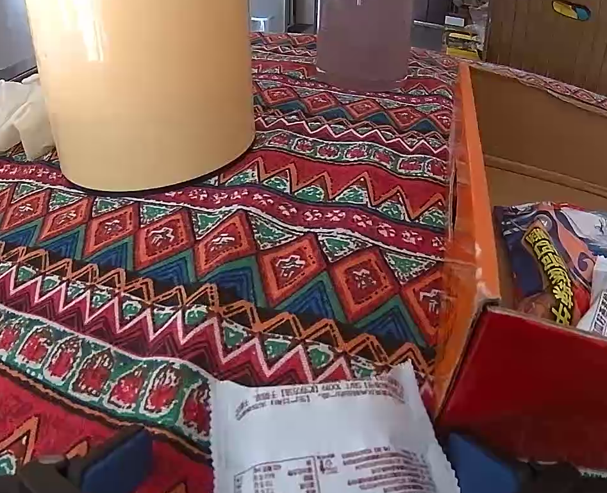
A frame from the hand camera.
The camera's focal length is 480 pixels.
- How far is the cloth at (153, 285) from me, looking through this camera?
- 0.216 m
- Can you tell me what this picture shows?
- A gripper's fingers are around a white printed packet over a colorful patterned tablecloth, with an open orange-red box of packaged items on the right and a large cream-colored cylinder and a translucent container behind.
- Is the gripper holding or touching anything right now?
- A white packet with printed text sits between the gripper's blue-padded fingers, and it seems to be in their grip.
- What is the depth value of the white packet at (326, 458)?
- 0.126 m
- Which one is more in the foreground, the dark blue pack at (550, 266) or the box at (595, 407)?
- the box
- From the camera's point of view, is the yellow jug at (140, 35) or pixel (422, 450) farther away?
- the yellow jug at (140, 35)
